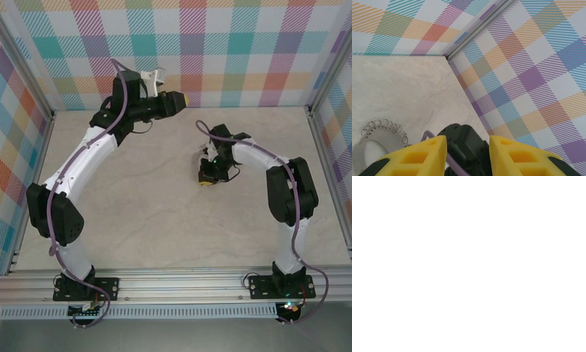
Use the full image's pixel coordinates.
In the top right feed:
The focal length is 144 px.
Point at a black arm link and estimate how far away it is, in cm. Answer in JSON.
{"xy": [469, 137], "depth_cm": 22.1}
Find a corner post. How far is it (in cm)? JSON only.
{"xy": [476, 31], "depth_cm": 70.0}
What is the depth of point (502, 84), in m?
0.711
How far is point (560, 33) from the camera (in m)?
0.549
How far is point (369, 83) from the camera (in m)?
0.417
